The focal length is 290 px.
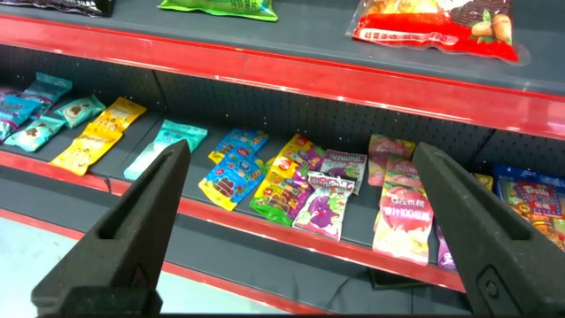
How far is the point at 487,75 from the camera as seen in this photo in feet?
0.99

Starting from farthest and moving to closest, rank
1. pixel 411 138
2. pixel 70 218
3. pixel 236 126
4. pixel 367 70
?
1. pixel 70 218
2. pixel 236 126
3. pixel 411 138
4. pixel 367 70

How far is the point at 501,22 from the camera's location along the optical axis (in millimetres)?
312

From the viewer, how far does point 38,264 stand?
1359 mm

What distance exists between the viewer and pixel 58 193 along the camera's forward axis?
137.1cm

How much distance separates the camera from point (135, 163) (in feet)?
2.45

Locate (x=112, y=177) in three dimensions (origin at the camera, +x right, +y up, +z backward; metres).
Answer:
(-0.446, -0.050, -0.762)

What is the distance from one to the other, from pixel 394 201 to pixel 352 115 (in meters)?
0.24

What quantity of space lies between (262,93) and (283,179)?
236 mm

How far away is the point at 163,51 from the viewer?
0.38 m

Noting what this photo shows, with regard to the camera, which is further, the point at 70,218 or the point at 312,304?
the point at 70,218

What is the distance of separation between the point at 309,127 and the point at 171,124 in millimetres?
388

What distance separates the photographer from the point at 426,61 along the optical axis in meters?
0.32

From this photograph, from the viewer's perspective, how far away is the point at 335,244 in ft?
2.05

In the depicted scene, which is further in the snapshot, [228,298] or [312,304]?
[228,298]

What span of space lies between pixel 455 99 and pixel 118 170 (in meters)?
0.78

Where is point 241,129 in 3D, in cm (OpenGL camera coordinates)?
(-11.6, 8.1, -82.3)

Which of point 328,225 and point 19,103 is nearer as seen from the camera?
point 328,225

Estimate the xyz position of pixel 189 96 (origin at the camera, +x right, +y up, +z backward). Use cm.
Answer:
(-27.0, 17.8, -84.5)

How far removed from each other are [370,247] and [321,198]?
0.476 feet

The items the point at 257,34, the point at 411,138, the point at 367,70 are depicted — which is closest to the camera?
the point at 367,70

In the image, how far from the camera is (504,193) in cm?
65.2

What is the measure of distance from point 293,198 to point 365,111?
0.920ft
